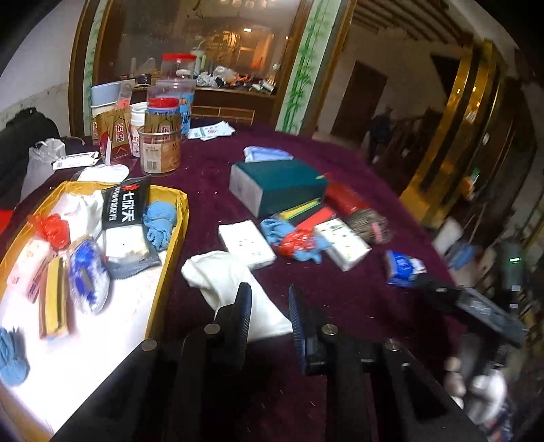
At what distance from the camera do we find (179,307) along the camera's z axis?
176mm

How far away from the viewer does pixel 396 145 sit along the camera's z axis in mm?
2726

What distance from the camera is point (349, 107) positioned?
3.753m

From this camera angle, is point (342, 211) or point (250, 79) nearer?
point (342, 211)

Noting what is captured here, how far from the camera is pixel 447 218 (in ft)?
5.762

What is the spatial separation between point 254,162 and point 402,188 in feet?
9.264

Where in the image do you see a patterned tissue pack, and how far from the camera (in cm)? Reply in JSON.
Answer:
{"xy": [343, 243], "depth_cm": 27.1}

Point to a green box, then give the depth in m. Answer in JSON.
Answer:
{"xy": [279, 183], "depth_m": 0.289}

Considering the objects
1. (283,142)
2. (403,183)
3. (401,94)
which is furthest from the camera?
(401,94)

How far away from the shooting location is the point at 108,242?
0.165 m

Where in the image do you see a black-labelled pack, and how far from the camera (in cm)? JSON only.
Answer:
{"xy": [124, 207], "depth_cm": 18.0}

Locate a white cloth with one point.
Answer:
(224, 275)

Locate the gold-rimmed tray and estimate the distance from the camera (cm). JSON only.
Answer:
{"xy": [179, 234], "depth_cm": 19.4}

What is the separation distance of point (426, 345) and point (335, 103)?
4.822 metres

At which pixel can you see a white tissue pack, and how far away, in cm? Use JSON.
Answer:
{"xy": [247, 243], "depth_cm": 23.9}

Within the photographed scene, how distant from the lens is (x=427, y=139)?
2375 millimetres

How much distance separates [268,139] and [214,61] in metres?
0.909

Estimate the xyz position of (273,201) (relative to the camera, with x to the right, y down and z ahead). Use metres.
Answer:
(0.007, -0.046, 0.289)

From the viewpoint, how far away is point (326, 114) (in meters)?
3.918

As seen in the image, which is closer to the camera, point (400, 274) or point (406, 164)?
point (400, 274)

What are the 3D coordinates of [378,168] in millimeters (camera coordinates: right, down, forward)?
(1685, -1010, 2771)

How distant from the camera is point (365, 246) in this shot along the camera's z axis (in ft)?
0.911

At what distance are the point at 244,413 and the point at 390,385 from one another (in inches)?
5.24
